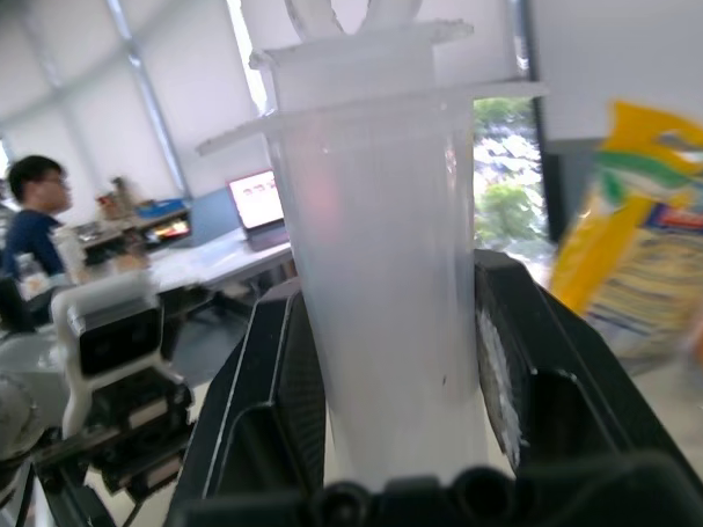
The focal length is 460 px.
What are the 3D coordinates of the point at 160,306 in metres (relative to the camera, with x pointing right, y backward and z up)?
(-0.097, -0.231, -0.022)

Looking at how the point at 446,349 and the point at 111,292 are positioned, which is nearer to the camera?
the point at 446,349

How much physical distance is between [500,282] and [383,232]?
0.83 inches

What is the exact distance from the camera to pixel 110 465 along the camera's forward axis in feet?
0.778

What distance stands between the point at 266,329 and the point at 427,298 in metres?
0.027

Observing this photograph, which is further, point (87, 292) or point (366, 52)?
point (87, 292)

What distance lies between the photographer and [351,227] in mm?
74

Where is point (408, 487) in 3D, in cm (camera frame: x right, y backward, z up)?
(0.8, -6.1, -3.0)

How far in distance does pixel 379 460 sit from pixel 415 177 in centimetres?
5.7

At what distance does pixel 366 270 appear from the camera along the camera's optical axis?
0.249 feet

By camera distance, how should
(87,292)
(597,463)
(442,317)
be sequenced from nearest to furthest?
(597,463)
(442,317)
(87,292)

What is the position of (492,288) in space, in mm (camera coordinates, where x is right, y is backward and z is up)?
(23, -74, -4)

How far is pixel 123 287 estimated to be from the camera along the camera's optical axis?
0.226 m

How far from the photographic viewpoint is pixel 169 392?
0.248 m

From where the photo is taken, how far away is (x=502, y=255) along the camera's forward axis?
8.4 cm

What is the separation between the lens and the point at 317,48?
0.069 meters

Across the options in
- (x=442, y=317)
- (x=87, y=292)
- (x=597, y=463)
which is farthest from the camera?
(x=87, y=292)

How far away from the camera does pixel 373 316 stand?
7.9 centimetres

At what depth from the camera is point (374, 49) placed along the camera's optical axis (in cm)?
6.9

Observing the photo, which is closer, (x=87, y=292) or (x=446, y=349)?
(x=446, y=349)

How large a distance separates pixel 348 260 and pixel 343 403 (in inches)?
1.18
